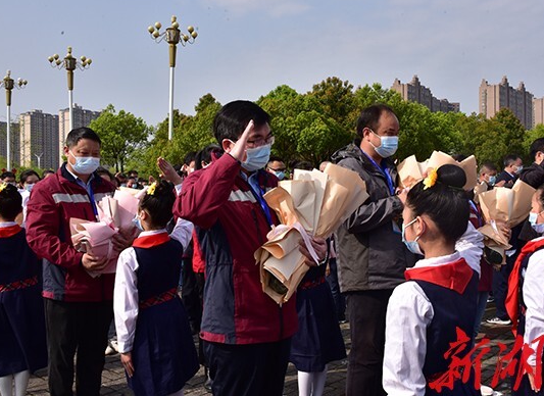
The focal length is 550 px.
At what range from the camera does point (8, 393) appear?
489 cm

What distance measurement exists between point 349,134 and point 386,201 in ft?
126

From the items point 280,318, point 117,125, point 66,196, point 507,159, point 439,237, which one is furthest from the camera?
point 117,125

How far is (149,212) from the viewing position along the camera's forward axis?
12.4 ft

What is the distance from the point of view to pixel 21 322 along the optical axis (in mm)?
5029

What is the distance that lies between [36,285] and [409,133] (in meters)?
40.8

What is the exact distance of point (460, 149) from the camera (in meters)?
54.3

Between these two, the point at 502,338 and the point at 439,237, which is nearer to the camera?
the point at 439,237

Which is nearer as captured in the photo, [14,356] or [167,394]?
[167,394]

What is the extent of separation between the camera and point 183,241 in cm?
401

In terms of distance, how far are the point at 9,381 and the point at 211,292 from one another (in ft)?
9.78

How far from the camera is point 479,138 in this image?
188 feet

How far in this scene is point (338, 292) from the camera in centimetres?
842

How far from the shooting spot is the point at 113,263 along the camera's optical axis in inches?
166

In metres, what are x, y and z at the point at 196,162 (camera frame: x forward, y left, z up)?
(6.12, 0.83, 0.39)

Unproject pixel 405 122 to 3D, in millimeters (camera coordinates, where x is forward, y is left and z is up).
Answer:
(43590, -10580, 5938)

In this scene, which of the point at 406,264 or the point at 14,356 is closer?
the point at 406,264

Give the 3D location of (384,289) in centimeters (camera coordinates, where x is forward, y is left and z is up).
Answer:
(375, -76, -62)

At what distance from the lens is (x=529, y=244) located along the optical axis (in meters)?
3.73

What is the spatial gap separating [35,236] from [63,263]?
13.2 inches

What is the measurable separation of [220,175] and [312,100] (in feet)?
126

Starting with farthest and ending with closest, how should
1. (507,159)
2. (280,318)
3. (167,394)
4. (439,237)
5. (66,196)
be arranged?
(507,159), (66,196), (167,394), (280,318), (439,237)

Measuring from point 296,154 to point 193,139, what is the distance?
27.2 ft
